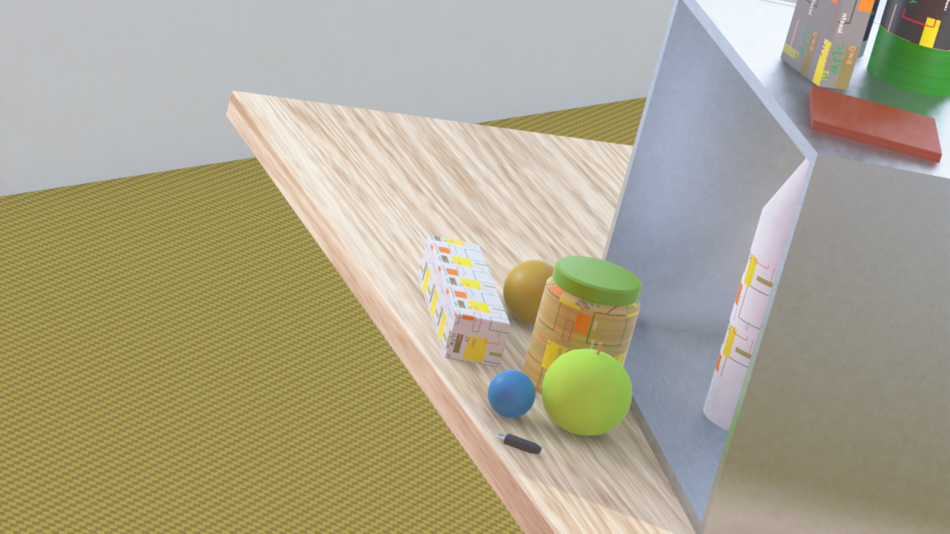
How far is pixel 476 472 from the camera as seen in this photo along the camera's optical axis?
504.3 cm

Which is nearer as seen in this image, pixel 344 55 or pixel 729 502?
pixel 729 502

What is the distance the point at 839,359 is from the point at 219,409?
102.04 inches

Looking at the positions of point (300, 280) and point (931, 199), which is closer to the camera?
point (931, 199)

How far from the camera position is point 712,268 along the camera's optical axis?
9.713 ft

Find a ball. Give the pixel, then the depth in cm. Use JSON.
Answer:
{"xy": [511, 394], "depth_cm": 268.2}

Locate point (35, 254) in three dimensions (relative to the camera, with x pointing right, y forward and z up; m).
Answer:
(-0.732, 5.443, 0.022)

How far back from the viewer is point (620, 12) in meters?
7.07

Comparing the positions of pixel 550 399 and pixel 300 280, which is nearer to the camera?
pixel 550 399

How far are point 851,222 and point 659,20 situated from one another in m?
4.76

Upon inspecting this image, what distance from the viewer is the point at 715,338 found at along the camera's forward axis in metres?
2.98

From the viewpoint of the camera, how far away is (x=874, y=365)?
2528 mm

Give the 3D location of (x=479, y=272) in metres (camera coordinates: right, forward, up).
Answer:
(0.004, 2.899, -0.005)

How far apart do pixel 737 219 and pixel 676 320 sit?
0.11m

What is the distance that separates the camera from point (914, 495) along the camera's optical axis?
257.7cm

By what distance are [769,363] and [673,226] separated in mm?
443

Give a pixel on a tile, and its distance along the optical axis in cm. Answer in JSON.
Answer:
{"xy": [874, 124], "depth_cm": 254.5}

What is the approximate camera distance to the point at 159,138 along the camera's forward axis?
595.3 centimetres

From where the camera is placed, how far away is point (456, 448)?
5112mm
